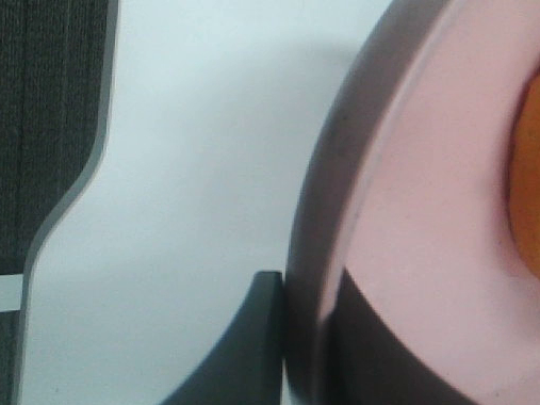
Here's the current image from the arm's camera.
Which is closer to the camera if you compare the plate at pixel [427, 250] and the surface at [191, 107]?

the plate at pixel [427, 250]

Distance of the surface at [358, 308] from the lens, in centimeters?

9.6cm

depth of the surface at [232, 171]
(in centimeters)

26.4cm

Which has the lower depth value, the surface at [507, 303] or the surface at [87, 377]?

the surface at [507, 303]

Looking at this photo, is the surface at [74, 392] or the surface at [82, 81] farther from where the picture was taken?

the surface at [82, 81]

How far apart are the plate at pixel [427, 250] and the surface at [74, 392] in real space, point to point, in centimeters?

18.1cm

